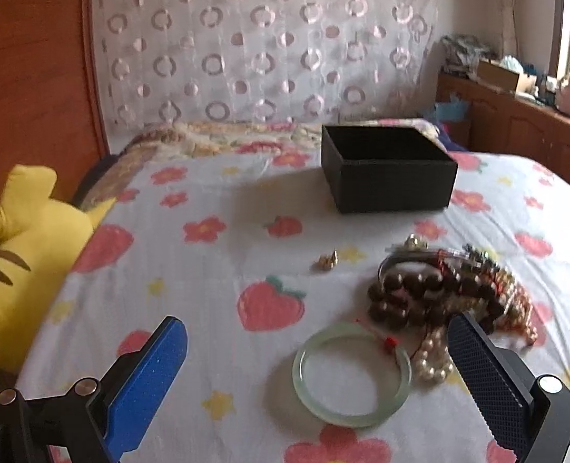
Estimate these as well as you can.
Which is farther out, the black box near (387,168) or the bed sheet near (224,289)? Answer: the black box
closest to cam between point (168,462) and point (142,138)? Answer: point (168,462)
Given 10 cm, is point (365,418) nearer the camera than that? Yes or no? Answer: no
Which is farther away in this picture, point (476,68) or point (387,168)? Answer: point (476,68)
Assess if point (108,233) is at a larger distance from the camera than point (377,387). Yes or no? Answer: yes
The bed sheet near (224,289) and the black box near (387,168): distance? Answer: 18.5 cm
